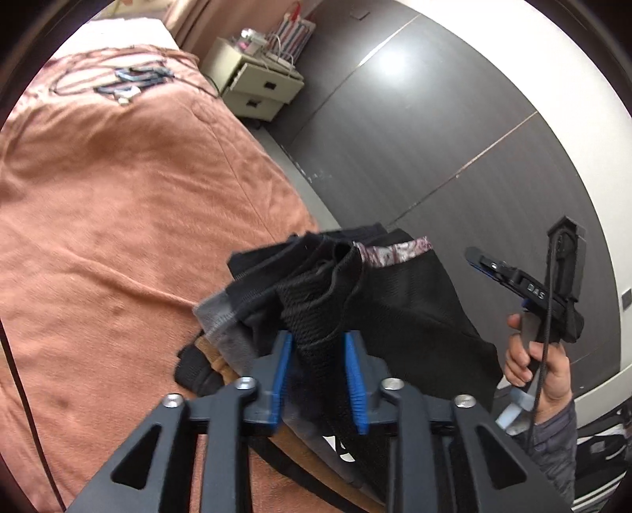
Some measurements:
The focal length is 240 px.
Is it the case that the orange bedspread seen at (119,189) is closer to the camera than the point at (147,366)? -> no
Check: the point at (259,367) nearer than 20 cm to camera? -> yes
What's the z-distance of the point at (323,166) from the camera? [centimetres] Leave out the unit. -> 118.6
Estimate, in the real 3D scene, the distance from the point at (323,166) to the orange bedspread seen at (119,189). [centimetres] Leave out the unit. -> 112.2
